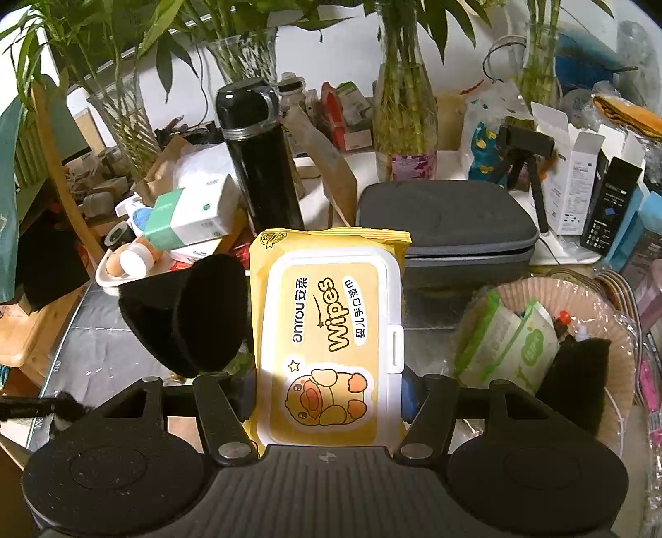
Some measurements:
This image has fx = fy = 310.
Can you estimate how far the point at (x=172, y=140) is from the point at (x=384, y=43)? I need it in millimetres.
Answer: 436 millimetres
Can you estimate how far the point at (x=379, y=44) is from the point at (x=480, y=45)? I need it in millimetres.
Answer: 303 millimetres
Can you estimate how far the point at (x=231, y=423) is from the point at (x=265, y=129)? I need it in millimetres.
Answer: 289 millimetres
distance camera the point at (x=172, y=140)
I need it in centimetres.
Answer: 52 centimetres
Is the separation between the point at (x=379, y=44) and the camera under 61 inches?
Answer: yep
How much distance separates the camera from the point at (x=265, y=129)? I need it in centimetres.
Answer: 28 centimetres
